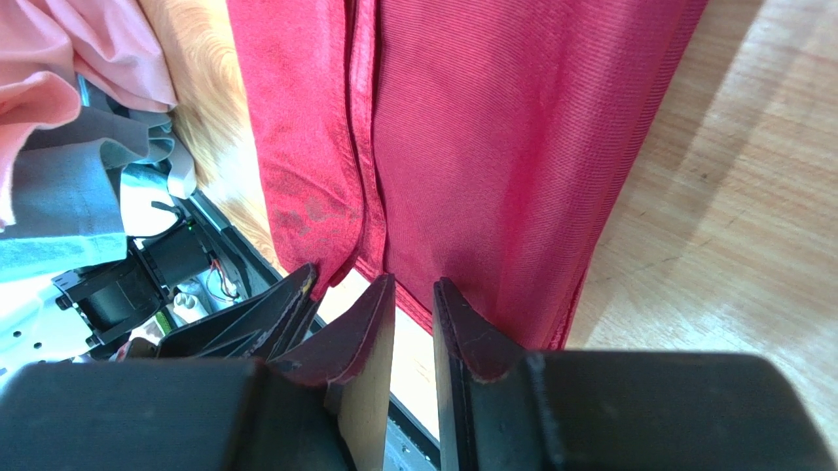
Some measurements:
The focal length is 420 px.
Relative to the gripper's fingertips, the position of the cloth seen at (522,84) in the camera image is higher.
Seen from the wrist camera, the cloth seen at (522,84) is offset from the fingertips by 2.6 cm to the right.
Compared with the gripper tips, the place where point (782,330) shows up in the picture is lower.
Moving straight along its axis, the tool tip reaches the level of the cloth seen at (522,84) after 0.7 cm.
